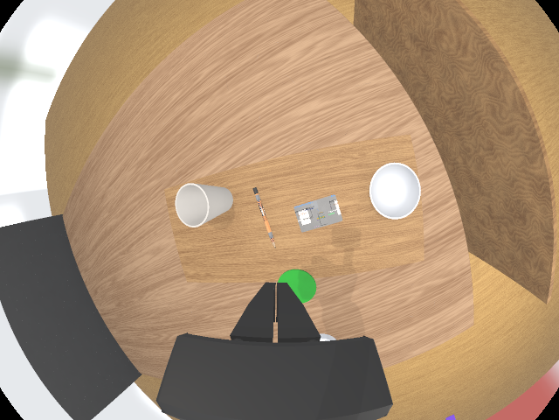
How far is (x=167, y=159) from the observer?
0.475m

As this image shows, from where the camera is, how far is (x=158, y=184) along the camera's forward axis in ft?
1.616

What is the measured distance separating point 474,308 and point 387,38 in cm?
162.8

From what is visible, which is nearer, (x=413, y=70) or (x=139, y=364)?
(x=413, y=70)

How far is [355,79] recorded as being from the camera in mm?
340

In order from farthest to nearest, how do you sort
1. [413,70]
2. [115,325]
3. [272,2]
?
[115,325] → [413,70] → [272,2]

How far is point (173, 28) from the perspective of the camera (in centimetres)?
109.8

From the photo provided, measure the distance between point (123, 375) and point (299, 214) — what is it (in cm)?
139.3

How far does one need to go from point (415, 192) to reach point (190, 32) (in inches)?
70.36

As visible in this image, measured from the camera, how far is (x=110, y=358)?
0.680 m

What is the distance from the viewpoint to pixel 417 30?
0.325m

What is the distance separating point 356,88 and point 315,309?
1.577 feet

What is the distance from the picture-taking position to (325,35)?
336 millimetres

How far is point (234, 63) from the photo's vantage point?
0.396 meters

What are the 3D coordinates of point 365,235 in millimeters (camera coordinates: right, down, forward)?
(169, 51, 380)

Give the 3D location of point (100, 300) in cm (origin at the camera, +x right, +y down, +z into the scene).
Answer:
(-97.3, 49.0, 73.8)

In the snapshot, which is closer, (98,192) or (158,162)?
(158,162)
